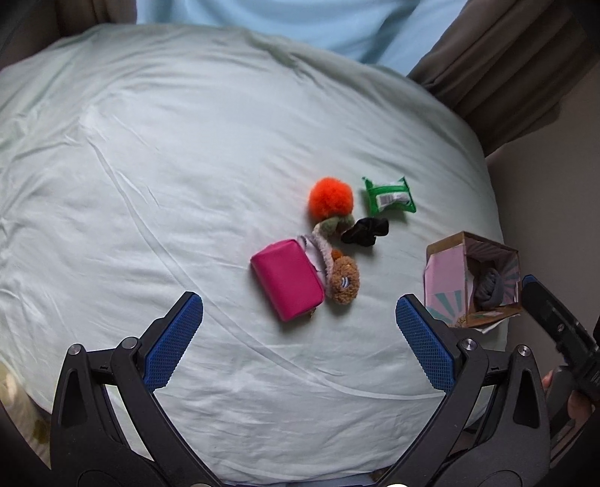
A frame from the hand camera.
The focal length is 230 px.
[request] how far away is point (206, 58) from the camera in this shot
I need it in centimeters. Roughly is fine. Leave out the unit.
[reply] 36
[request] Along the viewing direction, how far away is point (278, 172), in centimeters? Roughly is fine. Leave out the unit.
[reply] 34
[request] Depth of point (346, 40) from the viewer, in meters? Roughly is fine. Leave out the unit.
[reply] 0.59
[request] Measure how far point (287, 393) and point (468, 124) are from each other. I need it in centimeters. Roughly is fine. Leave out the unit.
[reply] 99
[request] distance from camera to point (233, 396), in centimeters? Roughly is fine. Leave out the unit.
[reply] 23
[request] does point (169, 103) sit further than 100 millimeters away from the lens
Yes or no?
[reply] Yes.
